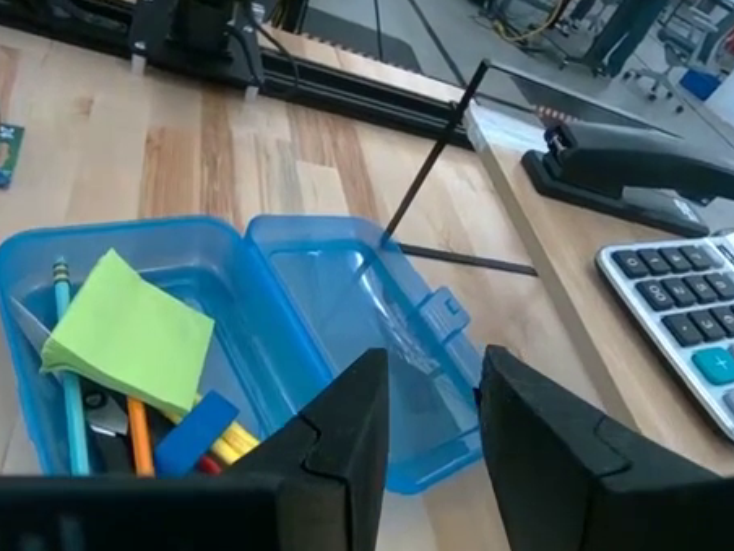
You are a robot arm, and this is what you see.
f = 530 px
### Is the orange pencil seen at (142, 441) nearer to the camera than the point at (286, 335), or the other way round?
orange pencil seen at (142, 441)

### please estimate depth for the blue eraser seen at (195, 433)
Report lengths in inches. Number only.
10.7

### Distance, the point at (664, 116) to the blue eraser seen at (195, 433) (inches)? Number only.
197.2

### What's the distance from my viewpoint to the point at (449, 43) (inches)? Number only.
134.3

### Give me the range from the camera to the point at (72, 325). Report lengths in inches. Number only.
10.4

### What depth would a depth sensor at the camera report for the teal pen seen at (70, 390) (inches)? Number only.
10.3

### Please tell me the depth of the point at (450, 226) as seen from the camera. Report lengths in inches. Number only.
21.6

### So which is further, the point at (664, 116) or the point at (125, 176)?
point at (664, 116)

